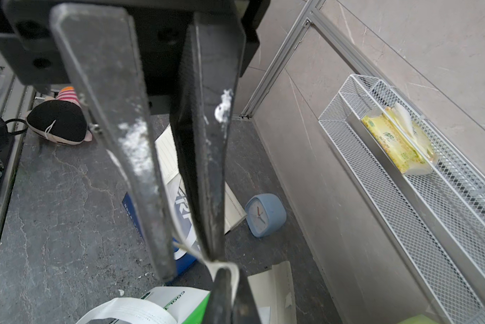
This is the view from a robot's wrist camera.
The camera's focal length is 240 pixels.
1. If a text caption were centered exactly between the blue clock and the plush toy, on which side of the caption would the blue clock be: left or right?
A: right B: left
A
2. Suppose the blue clock is dragged straight away from the plush toy. Which way does it move in the camera's view, right or left?
A: right B: left
A
